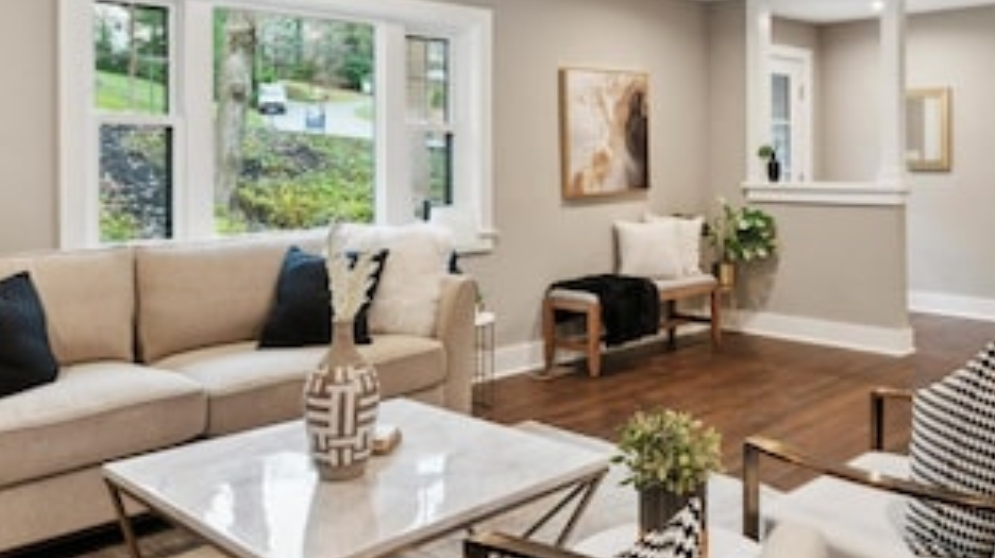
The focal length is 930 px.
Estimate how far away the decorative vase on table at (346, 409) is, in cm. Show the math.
Endpoints: (350, 319), (333, 481)
Real size ≈ 39.0 cm
Size in pixels = sqrt((350 - 333)^2 + (481 - 319)^2) = 163 px
Distance from the camera = focal length * real size / size in pixels = 930 * 39.0 / 163 = 222.5 cm
